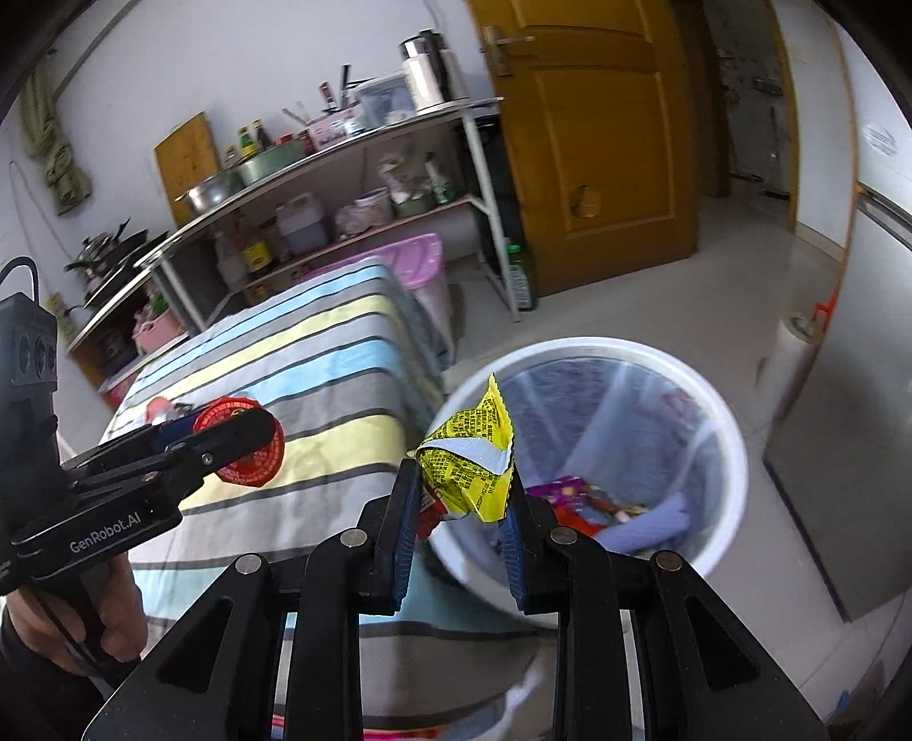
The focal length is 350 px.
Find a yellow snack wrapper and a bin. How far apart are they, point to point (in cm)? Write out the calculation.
Yellow snack wrapper: at (467, 456), depth ≈ 11.2 cm
Bin: at (619, 415), depth ≈ 31.8 cm
Gap across the image ≈ 15.9 cm
Depth gap = 31.8 − 11.2 = 20.6 cm
Distance = √(gap across the image² + depth gap²) = √(15.9² + 20.6²) = 26.0 cm
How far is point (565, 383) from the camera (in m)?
0.332
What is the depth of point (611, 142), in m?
0.893
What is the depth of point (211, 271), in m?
1.053
